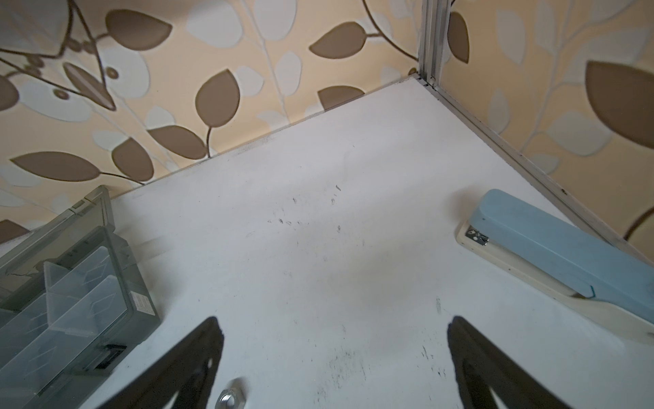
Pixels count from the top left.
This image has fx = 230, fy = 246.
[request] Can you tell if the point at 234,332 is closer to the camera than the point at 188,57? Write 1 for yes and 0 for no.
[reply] 1
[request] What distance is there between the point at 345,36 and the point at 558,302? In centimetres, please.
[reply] Roughly 47.7 cm.
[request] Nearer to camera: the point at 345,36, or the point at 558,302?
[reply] The point at 558,302.
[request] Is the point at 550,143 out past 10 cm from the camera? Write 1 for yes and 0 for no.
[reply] 1
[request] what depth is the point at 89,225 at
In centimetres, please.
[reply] Roughly 45.3 cm.
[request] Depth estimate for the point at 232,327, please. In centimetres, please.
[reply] Roughly 27.5 cm.
